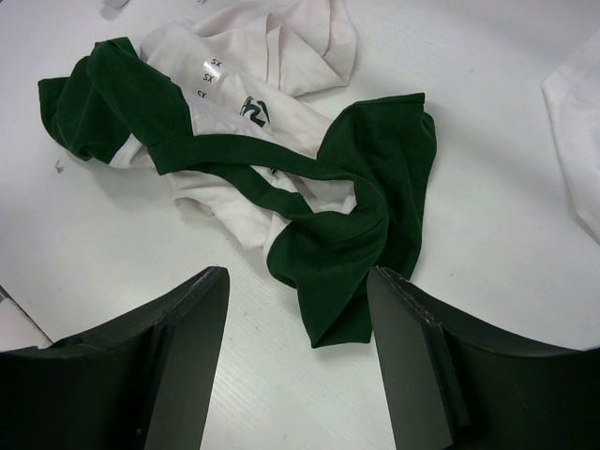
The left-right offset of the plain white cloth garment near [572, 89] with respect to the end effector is 26.4 cm to the right.
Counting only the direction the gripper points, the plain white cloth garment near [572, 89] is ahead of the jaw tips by 24.8 cm.
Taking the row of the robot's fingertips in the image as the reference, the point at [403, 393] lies below it.
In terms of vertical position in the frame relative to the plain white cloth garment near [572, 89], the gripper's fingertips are further down.
